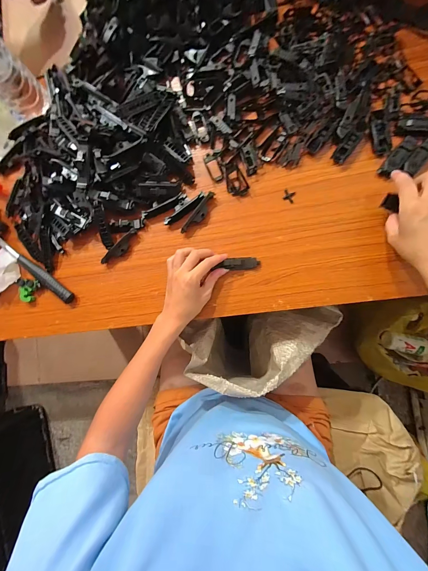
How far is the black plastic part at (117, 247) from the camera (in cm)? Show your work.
Endpoints: (136, 230), (103, 264)
Real span: about 8.2 cm
Span in pixels = sqrt((136 - 103)^2 + (264 - 230)^2) = 47 px
Focal length: about 260 px
Depth = focal length * real span / span in pixels = 260 * 8.2 / 47 = 45.4 cm
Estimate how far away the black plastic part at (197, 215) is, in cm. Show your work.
Endpoints: (214, 193), (181, 232)
Real span: about 8.5 cm
Span in pixels = sqrt((214 - 181)^2 + (232 - 193)^2) = 51 px
Depth = focal length * real span / span in pixels = 260 * 8.5 / 51 = 43.3 cm
